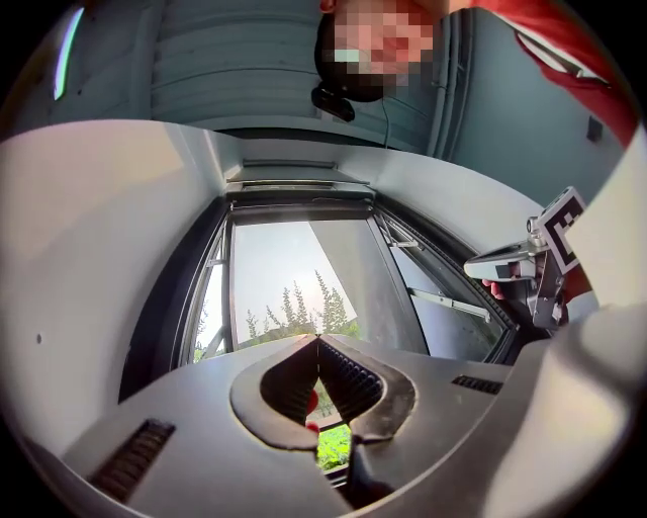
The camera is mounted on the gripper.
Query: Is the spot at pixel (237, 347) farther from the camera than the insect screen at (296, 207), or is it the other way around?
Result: I'd go with the insect screen at (296, 207).
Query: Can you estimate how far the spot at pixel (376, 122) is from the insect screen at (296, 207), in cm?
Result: Estimated: 159.8 cm.
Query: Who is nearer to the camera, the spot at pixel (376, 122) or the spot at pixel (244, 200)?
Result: The nearer one is the spot at pixel (244, 200).
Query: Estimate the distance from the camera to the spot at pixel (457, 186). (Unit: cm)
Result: 38.0 cm from the camera.
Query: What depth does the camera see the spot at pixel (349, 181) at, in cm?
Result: About 76.4 cm.
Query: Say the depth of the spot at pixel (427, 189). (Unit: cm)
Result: 49.5 cm or so.
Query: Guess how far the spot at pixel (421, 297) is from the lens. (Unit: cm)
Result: About 53.0 cm from the camera.
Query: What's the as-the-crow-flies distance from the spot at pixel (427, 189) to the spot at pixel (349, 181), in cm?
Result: Around 40.3 cm, point to point.
